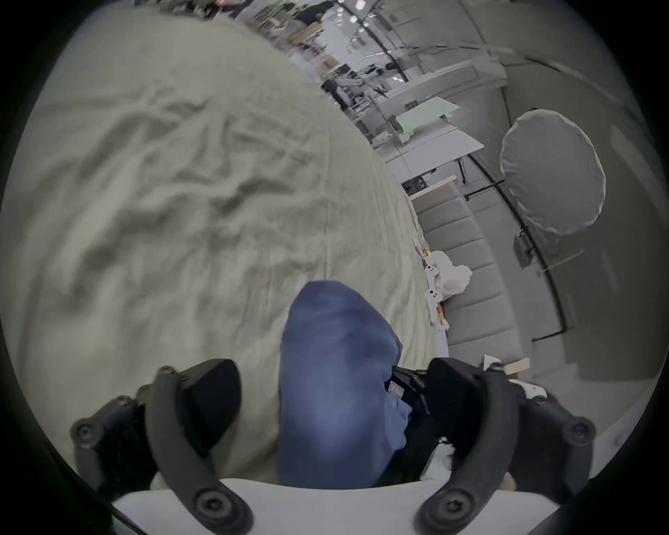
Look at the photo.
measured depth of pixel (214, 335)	3.8 inches.
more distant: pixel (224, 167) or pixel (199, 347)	Pixel (224, 167).
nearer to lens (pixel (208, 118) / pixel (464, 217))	Pixel (208, 118).
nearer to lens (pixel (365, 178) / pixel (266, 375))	Pixel (266, 375).
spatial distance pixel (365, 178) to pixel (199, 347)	21.2 inches.
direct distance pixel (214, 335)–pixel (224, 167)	5.3 inches.
